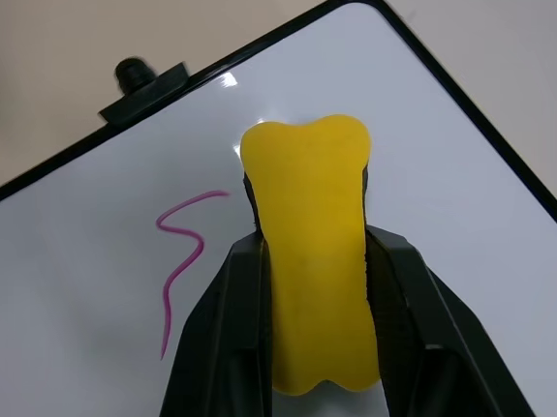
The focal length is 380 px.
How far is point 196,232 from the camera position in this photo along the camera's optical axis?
0.378 feet

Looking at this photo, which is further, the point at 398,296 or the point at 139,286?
the point at 139,286

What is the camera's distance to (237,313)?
6.7cm

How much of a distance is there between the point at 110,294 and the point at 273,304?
0.170 feet

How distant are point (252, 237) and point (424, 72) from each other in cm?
8.0

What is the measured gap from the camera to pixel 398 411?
0.074 meters

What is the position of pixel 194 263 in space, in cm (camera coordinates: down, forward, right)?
(1.6, 11.3, -2.5)

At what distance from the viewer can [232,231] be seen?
11.5 centimetres

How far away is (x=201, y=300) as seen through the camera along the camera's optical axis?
7.2cm

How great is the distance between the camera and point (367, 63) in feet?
0.411

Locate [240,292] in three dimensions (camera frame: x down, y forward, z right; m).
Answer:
(0.016, 0.072, -0.007)

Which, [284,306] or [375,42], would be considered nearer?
[284,306]

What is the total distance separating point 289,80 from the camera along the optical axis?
12.5cm

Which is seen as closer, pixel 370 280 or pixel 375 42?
pixel 370 280

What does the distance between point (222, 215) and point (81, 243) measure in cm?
4.3

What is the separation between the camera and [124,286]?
11.2 centimetres

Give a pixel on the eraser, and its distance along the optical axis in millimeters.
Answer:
(312,257), 92 millimeters

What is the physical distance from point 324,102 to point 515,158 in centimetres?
6.2
